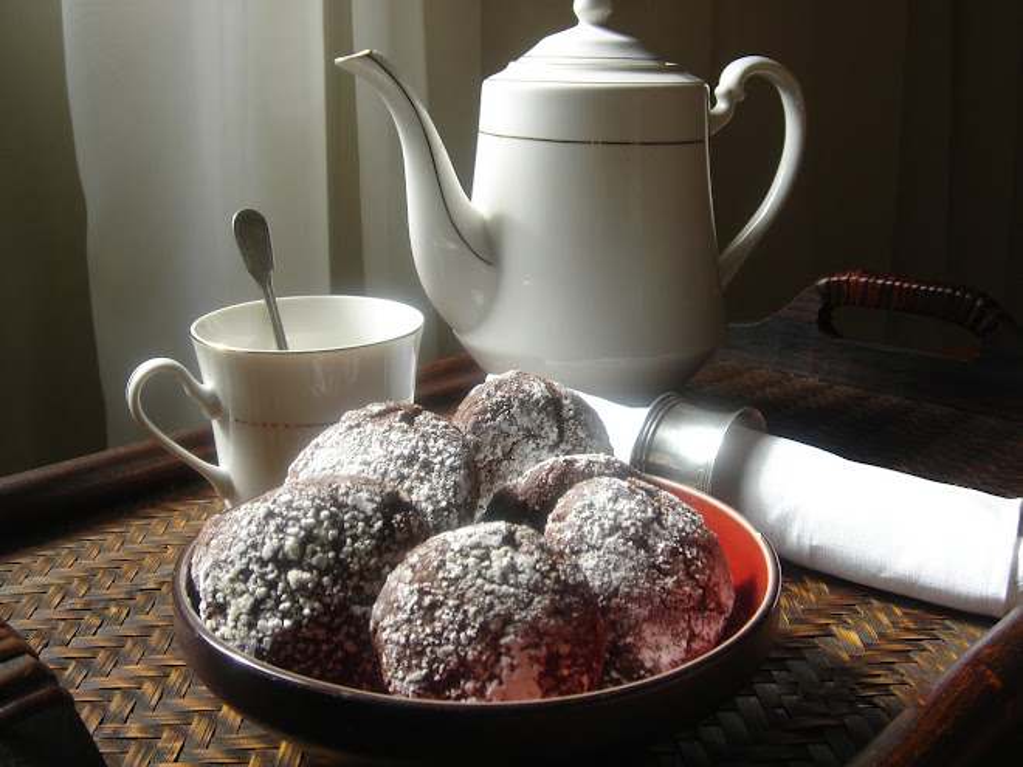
Before I pick it up, is the white rolled napkin wider than 2 cm? Reply YES or NO.
=> YES
Estimate the actual length of the teapot spout. (Unit: centimetres) Just the number.
=> 11.4
Planning a pinch grasp on the chocolate cookie at <306, 574>: how wide is it, in centimetres? Just the number.
=> 6.1
Would you say the white teacup or the chocolate cookie at <306, 574> is farther from the camera?
=> white teacup
Not the length, the width: how wide is the metal napkin ring, in centimetres? Just the number.
=> 4.8
What does the white teacup measure lengthwise, in centimetres? Just the number.
=> 10.3
Can you tell how far the white rolled napkin is from the camera, in centimetres? Just the number.
=> 51.7
